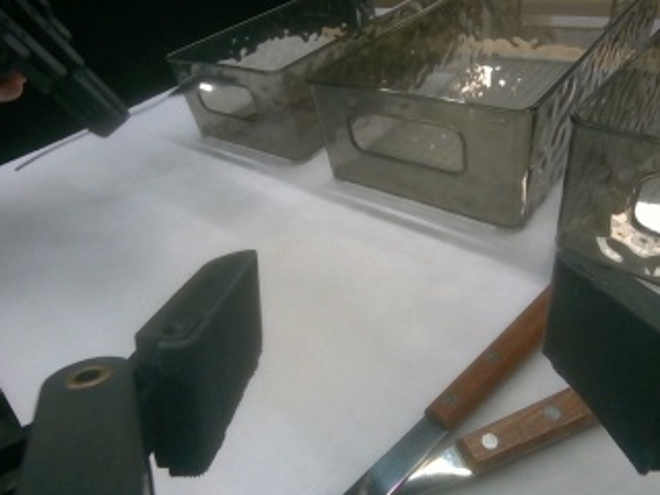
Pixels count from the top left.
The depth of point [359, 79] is 34.7 centimeters.
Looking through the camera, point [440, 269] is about 24.9 centimeters away.
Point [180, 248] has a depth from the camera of 31.8 centimeters.
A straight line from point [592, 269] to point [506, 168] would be 16.2 centimeters long.
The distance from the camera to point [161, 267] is 30.6 centimeters.
